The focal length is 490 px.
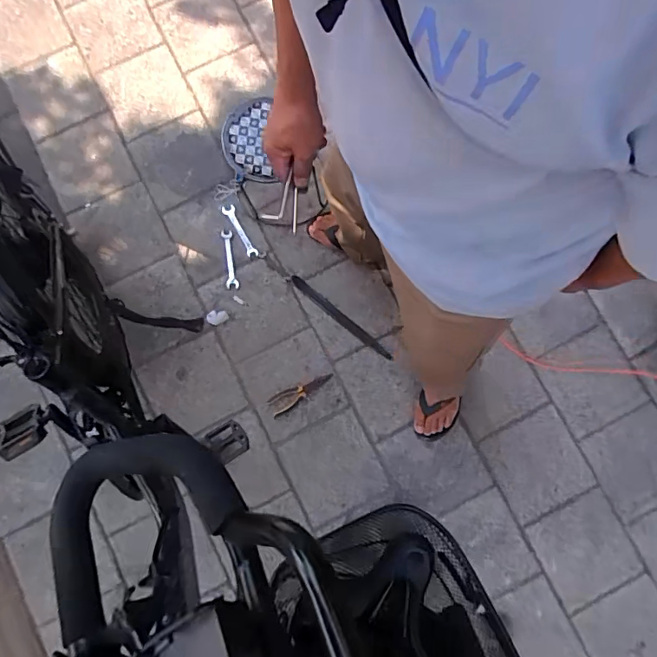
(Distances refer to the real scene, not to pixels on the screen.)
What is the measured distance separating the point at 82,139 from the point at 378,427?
3.989 ft

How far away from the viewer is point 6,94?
151.9 cm

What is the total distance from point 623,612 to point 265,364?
1151 millimetres

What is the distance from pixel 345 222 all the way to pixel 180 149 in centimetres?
68.6

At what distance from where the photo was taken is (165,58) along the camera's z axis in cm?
150.2

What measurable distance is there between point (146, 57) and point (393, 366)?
1202mm

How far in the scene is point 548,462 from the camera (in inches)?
52.69

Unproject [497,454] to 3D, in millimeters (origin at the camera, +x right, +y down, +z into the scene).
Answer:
(457, 340, 1318)

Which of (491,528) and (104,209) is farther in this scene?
(104,209)

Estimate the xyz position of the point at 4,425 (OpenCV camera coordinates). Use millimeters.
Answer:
(-603, 180, 936)

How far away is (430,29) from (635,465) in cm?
146.8

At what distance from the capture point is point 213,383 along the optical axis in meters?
1.391

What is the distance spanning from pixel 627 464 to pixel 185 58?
1.738 m

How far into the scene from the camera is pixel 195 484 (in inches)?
16.47

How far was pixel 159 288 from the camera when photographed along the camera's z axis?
1.408 m

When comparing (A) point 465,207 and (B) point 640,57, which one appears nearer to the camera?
(B) point 640,57

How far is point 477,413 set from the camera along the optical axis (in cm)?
132.4

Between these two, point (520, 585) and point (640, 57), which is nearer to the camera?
point (640, 57)

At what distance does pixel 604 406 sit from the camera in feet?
4.425

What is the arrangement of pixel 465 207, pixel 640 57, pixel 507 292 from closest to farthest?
pixel 640 57 < pixel 465 207 < pixel 507 292

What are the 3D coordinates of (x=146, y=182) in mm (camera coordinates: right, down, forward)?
(-538, -434, 1464)

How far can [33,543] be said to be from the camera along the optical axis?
1.288m

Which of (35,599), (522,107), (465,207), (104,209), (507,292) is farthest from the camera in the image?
(104,209)
